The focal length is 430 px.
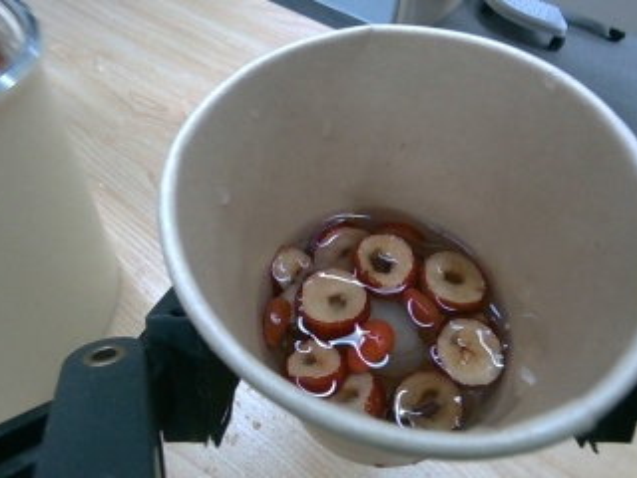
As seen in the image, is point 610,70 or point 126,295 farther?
point 610,70

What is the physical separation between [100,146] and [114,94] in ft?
0.187

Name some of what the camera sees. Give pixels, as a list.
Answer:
- little liquid [383,307]
- paper cup [417,239]

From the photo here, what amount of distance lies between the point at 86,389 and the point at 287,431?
5.65 inches

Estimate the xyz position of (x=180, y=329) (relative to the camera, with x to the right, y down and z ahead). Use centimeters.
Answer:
(-2.3, 1.5, 7.3)

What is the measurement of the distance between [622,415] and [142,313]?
0.667 feet

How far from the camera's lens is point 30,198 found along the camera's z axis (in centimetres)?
14.0

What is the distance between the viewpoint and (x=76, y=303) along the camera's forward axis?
0.183 meters

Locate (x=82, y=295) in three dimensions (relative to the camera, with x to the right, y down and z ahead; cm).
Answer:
(-9.8, 2.4, 18.6)

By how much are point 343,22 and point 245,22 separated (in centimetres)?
131.4

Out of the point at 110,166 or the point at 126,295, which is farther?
the point at 110,166

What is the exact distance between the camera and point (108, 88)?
0.328m

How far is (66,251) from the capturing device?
0.547 ft

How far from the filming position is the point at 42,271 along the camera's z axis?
15.8 centimetres

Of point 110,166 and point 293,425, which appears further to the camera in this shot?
point 110,166

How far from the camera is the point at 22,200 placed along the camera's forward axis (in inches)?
5.39

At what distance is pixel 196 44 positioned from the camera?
0.374 m

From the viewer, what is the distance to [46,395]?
19.1 cm
